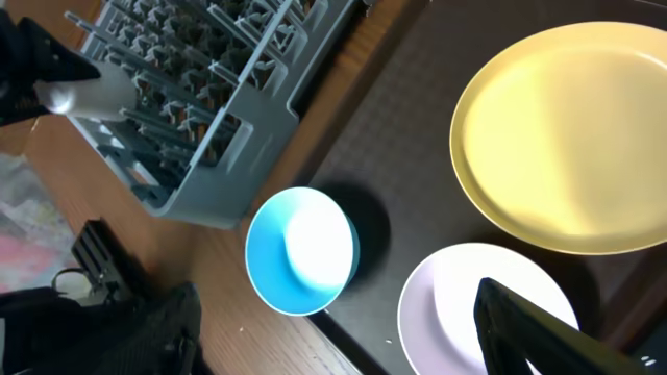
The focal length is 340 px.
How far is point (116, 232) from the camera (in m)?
0.527
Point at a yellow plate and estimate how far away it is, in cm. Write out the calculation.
Pixel: (559, 135)
Edges: (558, 27), (558, 250)
Size in the image = 250 - 27 = 223 px
Real size ≈ 18.2 cm
Distance from the camera = focal length × real size / size in the image = 340 × 18.2 / 223 = 27.7 cm
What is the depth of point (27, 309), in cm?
32.2
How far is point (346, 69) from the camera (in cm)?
38.7
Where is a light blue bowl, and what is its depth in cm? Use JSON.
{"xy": [302, 241], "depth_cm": 36.7}
